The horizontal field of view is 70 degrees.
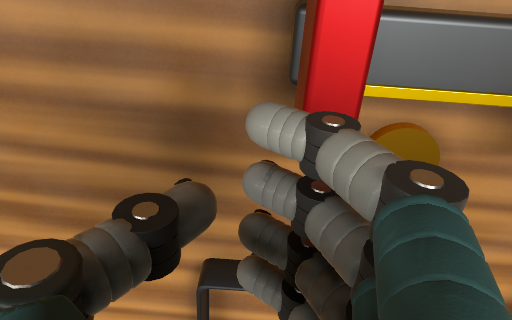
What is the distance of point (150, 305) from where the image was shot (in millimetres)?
377

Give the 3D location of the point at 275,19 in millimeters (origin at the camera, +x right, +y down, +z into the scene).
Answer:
(12, -90, 236)

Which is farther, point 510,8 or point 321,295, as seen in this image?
point 510,8

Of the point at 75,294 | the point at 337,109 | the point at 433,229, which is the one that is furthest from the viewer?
the point at 337,109

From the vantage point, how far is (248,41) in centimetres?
24.3

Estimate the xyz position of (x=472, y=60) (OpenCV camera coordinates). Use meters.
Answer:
(0.130, -0.060, 0.222)

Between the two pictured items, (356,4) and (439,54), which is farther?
(439,54)

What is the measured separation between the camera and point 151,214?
115mm

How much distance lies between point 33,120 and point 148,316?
0.229m

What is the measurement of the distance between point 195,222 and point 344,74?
10.3 centimetres

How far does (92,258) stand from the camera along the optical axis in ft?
0.324

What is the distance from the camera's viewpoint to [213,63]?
25.1 cm

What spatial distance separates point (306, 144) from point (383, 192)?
0.031 metres

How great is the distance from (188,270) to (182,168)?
0.113 meters

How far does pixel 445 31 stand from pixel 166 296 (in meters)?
0.330

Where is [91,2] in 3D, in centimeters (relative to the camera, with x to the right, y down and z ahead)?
(-10.4, -10.0, 23.4)

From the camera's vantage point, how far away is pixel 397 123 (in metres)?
0.267

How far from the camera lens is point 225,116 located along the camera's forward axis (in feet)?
0.887

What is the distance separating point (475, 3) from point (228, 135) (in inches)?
7.14

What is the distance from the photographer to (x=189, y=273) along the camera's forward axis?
1.156 feet

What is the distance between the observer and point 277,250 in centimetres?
13.2

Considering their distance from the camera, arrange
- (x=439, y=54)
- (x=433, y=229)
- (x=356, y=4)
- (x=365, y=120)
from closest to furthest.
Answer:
(x=433, y=229), (x=356, y=4), (x=439, y=54), (x=365, y=120)

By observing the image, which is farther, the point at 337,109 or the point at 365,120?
the point at 365,120
